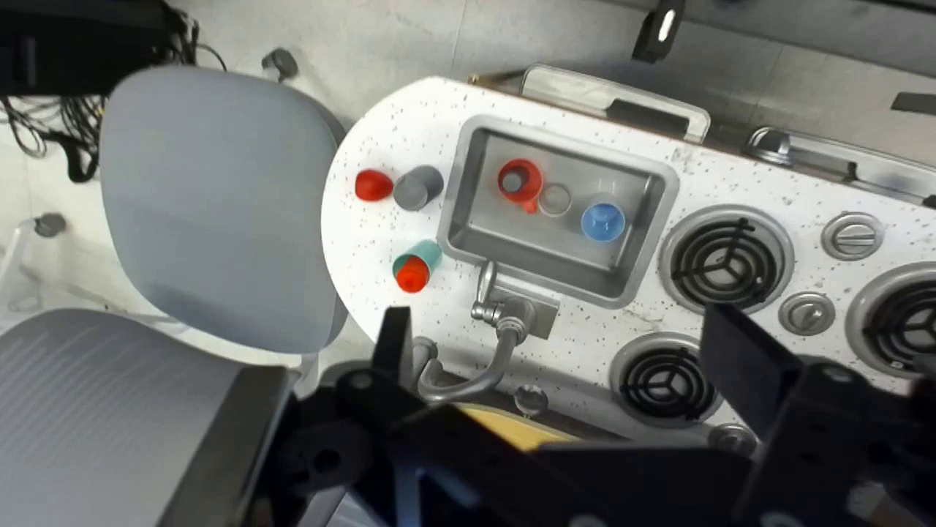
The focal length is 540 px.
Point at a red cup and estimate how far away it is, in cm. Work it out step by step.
Location: (532, 176)
Edges: (497, 178), (541, 190)
Size in pixels = √((541 − 497)² + (190 − 178)²) = 46 px
Physical size ≈ 5.4 cm
Distance from the camera = focal length × physical size ÷ size in pixels = 540 × 5.4 ÷ 46 = 63.4 cm
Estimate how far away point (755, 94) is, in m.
1.025
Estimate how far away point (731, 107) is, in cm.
104.5
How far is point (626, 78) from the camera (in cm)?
108.4
